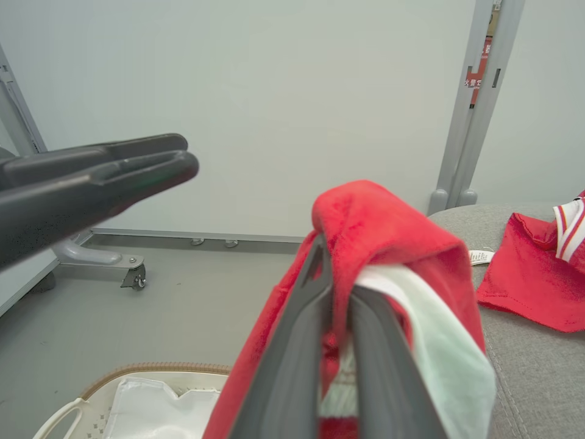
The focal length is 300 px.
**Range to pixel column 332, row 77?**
The camera is 58.1 cm from pixel column 332, row 77.

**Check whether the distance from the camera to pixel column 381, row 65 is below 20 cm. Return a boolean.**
false

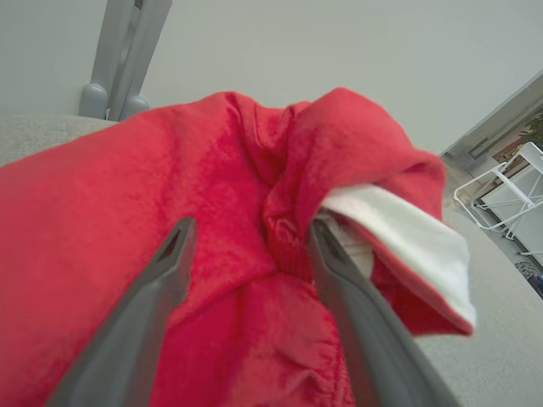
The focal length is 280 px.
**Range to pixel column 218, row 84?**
The camera is 51.7 cm from pixel column 218, row 84.

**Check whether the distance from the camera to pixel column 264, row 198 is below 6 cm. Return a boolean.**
false

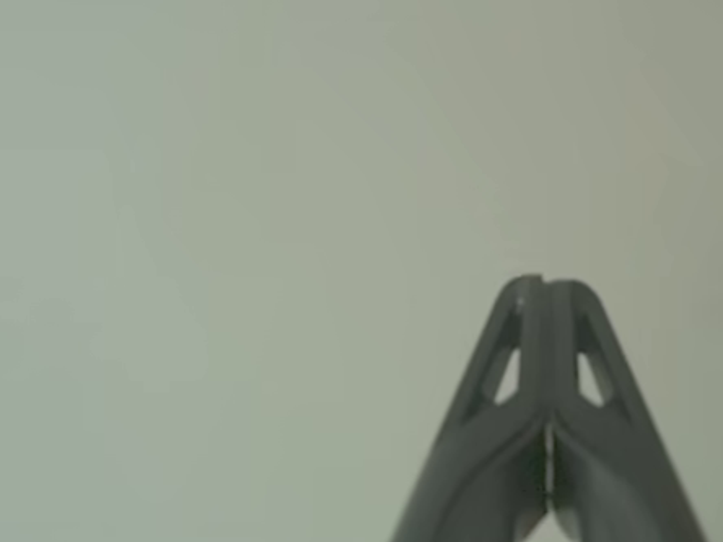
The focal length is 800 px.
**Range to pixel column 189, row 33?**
The camera is 65.2 cm from pixel column 189, row 33.

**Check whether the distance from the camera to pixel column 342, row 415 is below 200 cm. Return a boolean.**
true

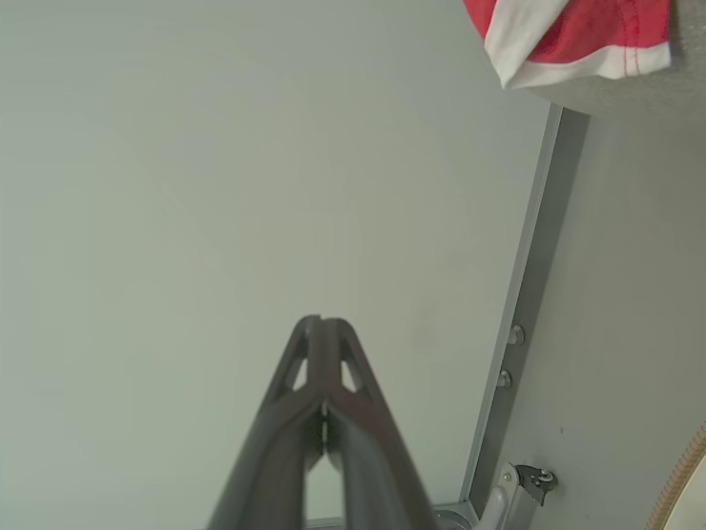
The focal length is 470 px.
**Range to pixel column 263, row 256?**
The camera is 68.8 cm from pixel column 263, row 256.

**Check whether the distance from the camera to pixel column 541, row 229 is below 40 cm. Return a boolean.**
false

